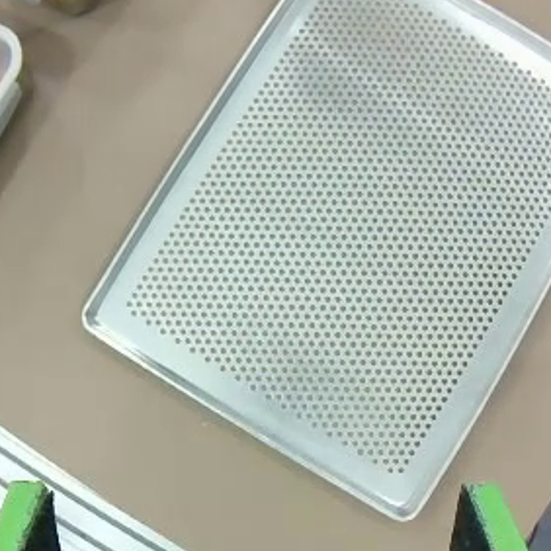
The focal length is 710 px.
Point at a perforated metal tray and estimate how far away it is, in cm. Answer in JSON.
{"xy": [337, 266], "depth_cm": 55.1}
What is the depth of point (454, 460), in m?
0.54
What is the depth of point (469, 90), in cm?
55.4
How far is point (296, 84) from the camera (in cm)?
56.3
